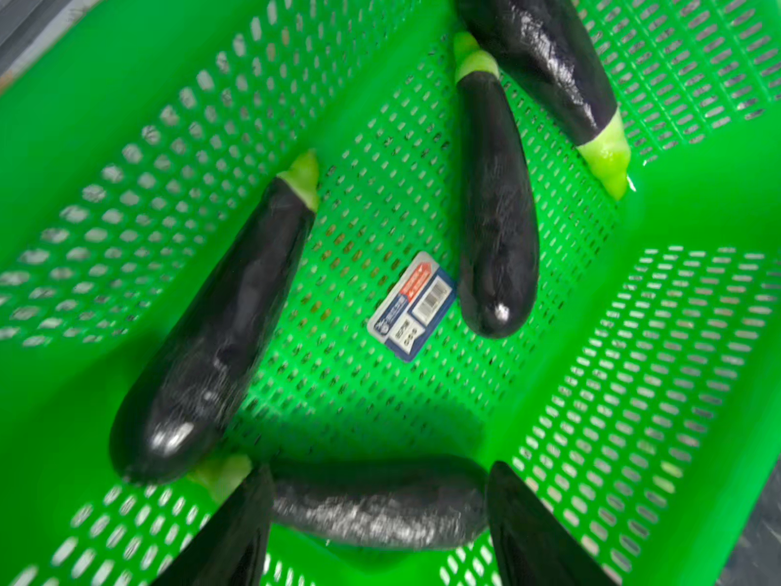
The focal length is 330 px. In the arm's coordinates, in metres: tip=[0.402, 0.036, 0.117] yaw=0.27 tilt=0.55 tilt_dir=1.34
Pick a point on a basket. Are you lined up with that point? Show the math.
Basket: pixel (663, 447)
Where the gripper would land: (329, 388)
Error right in the picture ≈ 0.145 m
Error up in the picture ≈ -0.017 m
Picture right, in the arm's axes = (cos(yaw), sin(yaw)) = (cos(0.27), sin(0.27)) = (0.964, 0.267)
Picture up, in the arm's axes = (-sin(yaw), cos(yaw)) = (-0.267, 0.964)
Move = error right × picture right + error up × picture up = 0.145 × (0.964, 0.267) + (-0.017) × (-0.267, 0.964) = (0.144, 0.022) m
Target = tip + move = (0.402, 0.036) + (0.144, 0.022) = (0.546, 0.058) m
Length of the move = √(0.144² + 0.022²) = 0.146 m
Lined up (within 0.02 m)? 0.146 ≥ 0.02, so no
